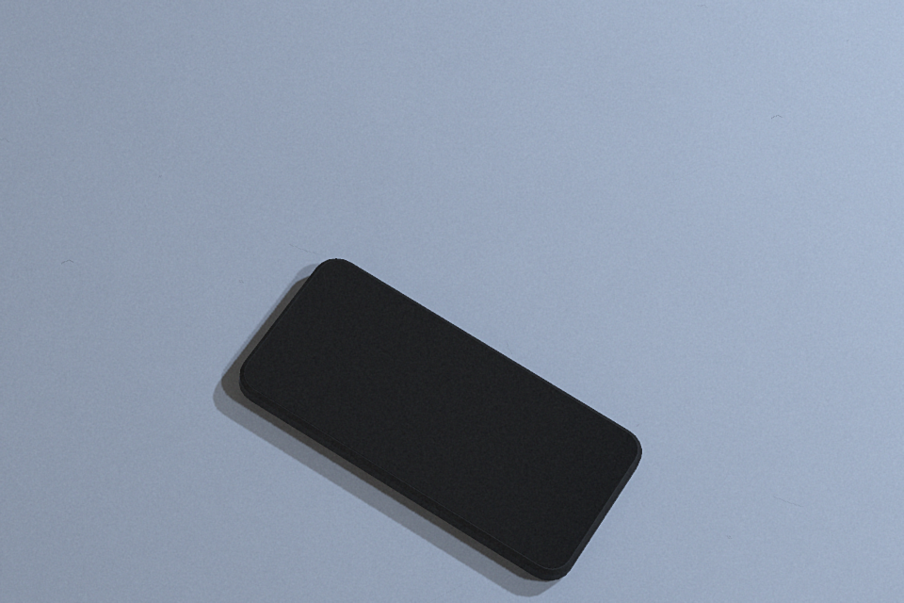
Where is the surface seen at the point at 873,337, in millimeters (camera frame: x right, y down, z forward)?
(162, 14, 1031)

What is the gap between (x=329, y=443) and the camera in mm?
971

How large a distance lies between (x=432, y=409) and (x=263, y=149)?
5.12 inches

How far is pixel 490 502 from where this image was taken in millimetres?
966

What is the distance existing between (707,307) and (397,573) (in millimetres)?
166

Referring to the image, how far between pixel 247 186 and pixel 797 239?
0.706 ft

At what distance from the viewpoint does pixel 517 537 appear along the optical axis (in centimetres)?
96.0

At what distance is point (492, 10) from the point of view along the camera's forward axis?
42.57 inches

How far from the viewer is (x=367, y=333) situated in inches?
39.08

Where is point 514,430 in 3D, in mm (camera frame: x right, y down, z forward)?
(23, 47, 981)

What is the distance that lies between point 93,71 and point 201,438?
0.163 meters

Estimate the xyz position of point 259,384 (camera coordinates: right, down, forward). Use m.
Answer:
(-0.070, 0.030, 0.976)

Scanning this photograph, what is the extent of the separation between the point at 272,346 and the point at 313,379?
20 mm

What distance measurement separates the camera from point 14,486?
953 mm

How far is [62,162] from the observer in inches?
40.16

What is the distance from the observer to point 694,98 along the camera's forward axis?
1.074 meters

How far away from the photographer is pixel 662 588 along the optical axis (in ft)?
3.174

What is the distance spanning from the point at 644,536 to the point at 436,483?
3.11 inches
